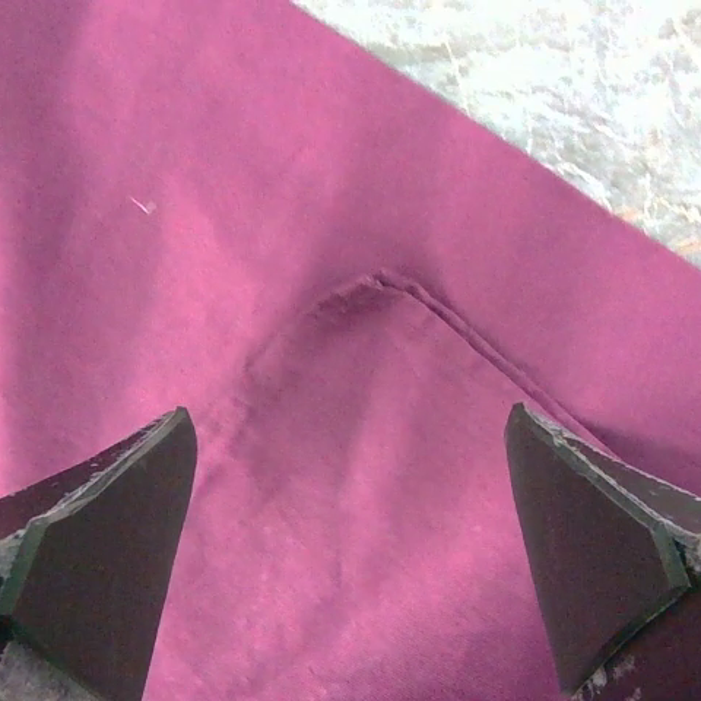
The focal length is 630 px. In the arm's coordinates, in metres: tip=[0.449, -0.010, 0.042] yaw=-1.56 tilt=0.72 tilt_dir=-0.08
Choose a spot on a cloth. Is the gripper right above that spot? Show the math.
Cloth: at (180, 174)
Spot straight below the gripper: (342, 393)
Error right in the image ≈ -0.042 m
Error up in the image ≈ 0.060 m
Image right, in the arm's axes = (cos(yaw), sin(yaw)) = (cos(-1.56), sin(-1.56)) = (0.011, -1.000)
Image up, in the arm's axes = (-sin(yaw), cos(yaw)) = (1.000, 0.011)
Move = error right × image right + error up × image up = -0.042 × (0.011, -1.000) + 0.060 × (1.000, 0.011) = (0.060, 0.043) m
Goal = tip + move = (0.449, -0.010) + (0.060, 0.043) = (0.509, 0.033) m
Distance to move = √(0.060² + 0.043²) = 0.074 m
Lined up (within 0.02 m)? 0.074 ≥ 0.02, so no
